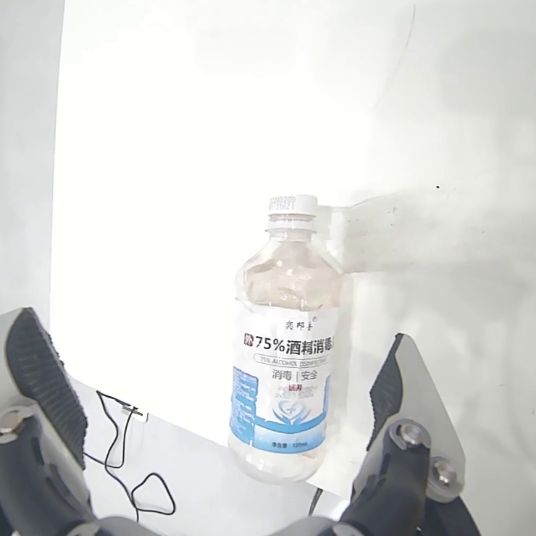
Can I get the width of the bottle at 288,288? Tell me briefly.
Somewhere near 0.059 meters.
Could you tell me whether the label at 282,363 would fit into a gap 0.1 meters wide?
yes
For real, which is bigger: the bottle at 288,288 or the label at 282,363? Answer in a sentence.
The bottle is larger.
